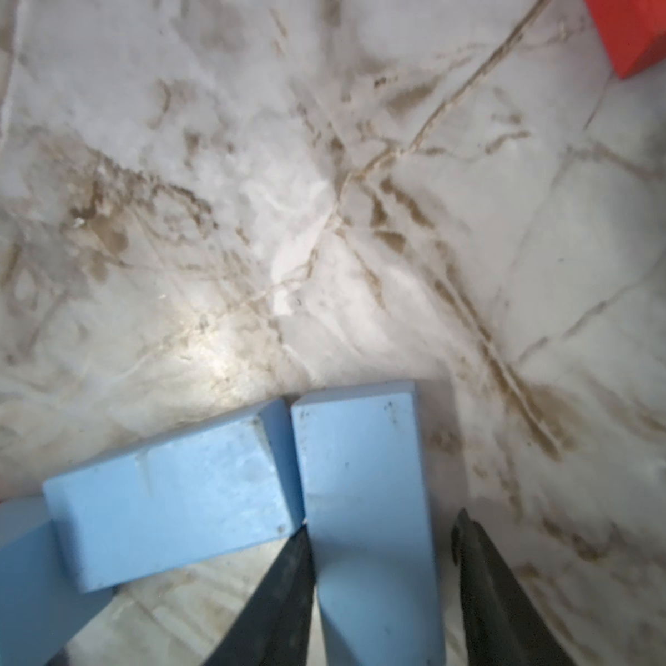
Suppose the photo is turned upside down. Does the matte light-blue rectangular bar block @ column 357, row 426 end up nearer the top than the red block @ column 645, row 29?
Options: yes | no
=> yes
In pixel coordinates, is x of the matte light-blue rectangular bar block @ column 357, row 426 minus x of the red block @ column 645, row 29 negative or positive?
Options: negative | positive
=> negative
To put a marker next to the matte light-blue rectangular bar block @ column 357, row 426 on the side nearest the red block @ column 645, row 29, should it go on the left or right of the matte light-blue rectangular bar block @ column 357, row 426 in the photo?
Options: left | right
=> right
